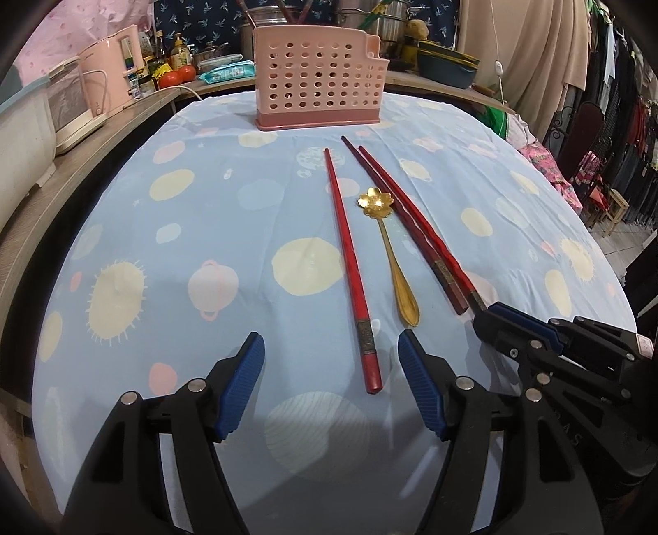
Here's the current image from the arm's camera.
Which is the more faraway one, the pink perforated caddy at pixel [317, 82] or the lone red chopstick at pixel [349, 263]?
The pink perforated caddy

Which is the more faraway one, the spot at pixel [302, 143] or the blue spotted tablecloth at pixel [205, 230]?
The spot at pixel [302, 143]

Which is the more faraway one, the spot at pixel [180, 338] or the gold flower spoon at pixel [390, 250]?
The gold flower spoon at pixel [390, 250]

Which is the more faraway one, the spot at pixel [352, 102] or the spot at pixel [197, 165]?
The spot at pixel [352, 102]

